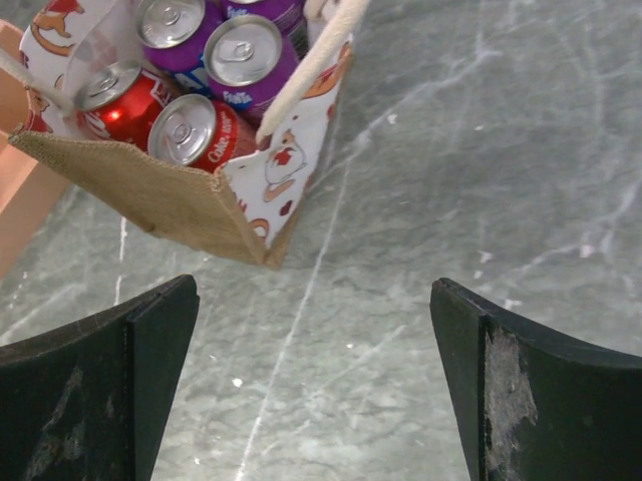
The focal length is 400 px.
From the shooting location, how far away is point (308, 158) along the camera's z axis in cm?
28.5

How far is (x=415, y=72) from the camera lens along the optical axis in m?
0.37

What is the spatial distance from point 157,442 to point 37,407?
0.182 ft

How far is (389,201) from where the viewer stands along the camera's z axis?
0.34 m

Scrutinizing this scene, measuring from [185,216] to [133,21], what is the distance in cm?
15.3

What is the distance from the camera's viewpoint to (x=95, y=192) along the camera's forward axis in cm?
28.0

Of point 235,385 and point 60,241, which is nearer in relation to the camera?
point 235,385

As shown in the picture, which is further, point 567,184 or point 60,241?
point 60,241

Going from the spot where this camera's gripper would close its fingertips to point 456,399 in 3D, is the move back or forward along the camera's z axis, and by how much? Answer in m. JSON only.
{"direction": "back", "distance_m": 0.029}

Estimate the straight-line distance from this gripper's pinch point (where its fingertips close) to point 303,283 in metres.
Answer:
0.19

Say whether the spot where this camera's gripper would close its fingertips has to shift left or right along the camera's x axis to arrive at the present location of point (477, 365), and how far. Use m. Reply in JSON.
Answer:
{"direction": "right", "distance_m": 0.042}

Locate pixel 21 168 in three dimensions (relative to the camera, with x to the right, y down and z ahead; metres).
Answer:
(-0.294, -0.066, 0.374)

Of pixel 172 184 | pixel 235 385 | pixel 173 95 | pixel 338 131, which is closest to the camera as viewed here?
pixel 172 184

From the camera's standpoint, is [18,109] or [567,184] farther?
[18,109]

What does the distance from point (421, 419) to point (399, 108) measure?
0.865ft

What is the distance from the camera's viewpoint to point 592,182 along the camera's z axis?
0.32 m

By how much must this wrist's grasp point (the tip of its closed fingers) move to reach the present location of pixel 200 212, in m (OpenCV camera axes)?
(-0.084, -0.034, 0.118)

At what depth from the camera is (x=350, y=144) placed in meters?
0.36

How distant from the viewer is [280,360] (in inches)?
12.71

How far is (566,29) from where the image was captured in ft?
1.17

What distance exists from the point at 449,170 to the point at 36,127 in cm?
29.7

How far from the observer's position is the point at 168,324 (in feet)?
0.41

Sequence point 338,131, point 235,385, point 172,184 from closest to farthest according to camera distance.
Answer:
point 172,184 → point 235,385 → point 338,131

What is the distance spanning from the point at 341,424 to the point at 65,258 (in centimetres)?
29.8

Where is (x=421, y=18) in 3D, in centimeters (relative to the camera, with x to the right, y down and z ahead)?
(9.0, -21.2, 37.9)

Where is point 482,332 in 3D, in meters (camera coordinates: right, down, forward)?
(0.039, 0.024, 0.099)

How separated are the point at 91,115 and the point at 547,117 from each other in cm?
35.7
